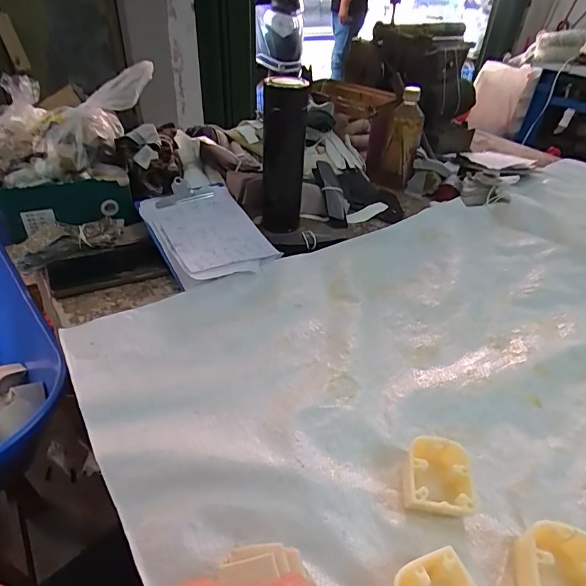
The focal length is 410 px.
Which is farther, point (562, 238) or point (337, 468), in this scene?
point (562, 238)

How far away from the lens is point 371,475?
1.159 ft

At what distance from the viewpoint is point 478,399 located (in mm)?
423

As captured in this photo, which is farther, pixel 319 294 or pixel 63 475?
pixel 63 475

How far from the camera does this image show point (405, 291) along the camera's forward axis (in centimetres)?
57.2

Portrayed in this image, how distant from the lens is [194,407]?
0.396 meters

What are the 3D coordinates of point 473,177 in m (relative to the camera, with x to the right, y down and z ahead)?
(0.353, -0.226, 0.809)

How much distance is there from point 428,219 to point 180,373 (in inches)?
20.36

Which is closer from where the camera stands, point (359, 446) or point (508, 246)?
point (359, 446)

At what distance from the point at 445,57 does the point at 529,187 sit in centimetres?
34.8

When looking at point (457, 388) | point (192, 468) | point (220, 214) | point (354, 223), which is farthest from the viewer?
point (354, 223)

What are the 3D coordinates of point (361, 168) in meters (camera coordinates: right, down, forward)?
(0.145, -0.266, 0.880)

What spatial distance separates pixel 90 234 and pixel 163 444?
14.29 inches

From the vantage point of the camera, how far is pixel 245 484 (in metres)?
0.327

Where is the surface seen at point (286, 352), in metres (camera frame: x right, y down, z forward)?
(-0.007, 0.066, 0.459)

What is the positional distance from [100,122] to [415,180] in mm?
591

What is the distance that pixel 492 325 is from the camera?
53.2 cm

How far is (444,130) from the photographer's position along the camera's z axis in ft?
3.336

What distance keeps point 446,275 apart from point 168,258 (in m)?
0.399

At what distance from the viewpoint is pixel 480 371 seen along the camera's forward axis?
455mm

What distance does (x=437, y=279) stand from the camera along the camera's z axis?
600 mm

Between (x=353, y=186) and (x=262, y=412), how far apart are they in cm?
59.1

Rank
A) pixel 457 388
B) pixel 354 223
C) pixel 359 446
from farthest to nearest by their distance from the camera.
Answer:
pixel 354 223, pixel 457 388, pixel 359 446
